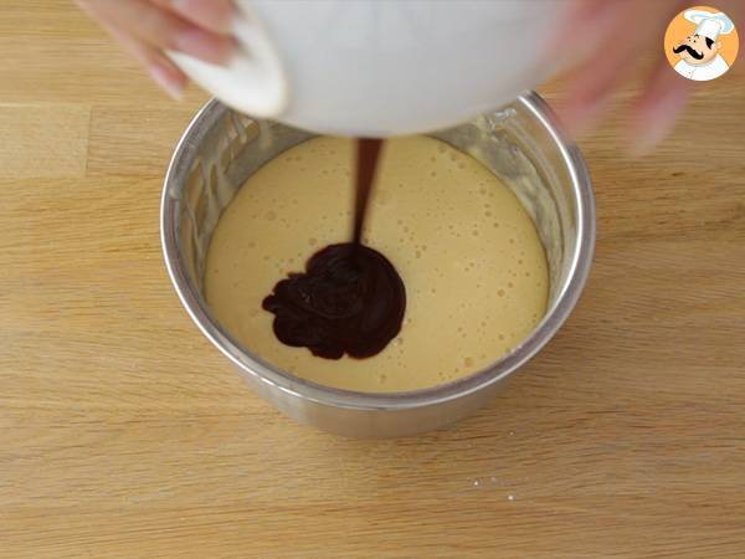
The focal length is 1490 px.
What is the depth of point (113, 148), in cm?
86.3
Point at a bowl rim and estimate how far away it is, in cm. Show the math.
Pixel: (384, 398)
Opposite edges: (175, 290), (589, 271)
Apparent size = √((589 − 175)² + (290 − 271)²) = 414 px
Actual size ≈ 20.0 cm
Depth = focal length × actual size / apparent size = 1490 × 20.0 / 414 = 72.0 cm
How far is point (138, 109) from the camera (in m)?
0.872
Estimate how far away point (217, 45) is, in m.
0.582
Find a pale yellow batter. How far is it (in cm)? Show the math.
Pixel: (414, 231)
Opposite edges: (212, 239), (545, 278)
Apparent size = √((545 − 212)² + (278 − 239)²) = 335 px
Actual size ≈ 18.8 cm
Depth = focal length × actual size / apparent size = 1490 × 18.8 / 335 = 83.6 cm
